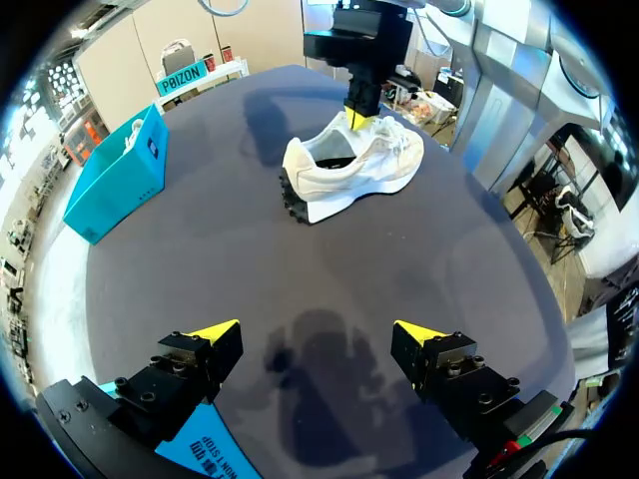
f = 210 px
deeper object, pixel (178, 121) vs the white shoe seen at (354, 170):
pixel (178, 121)
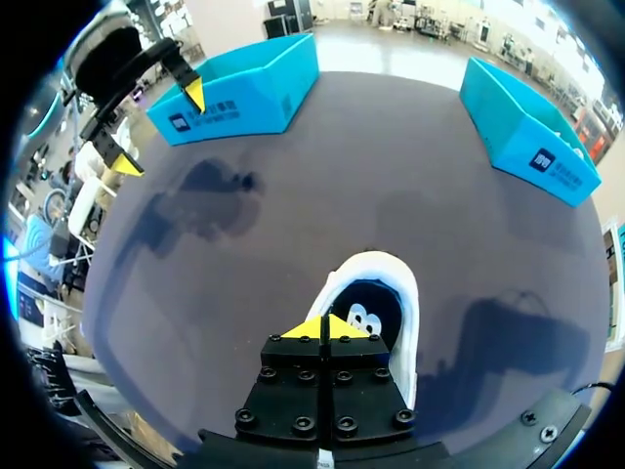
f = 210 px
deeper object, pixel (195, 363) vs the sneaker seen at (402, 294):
pixel (195, 363)
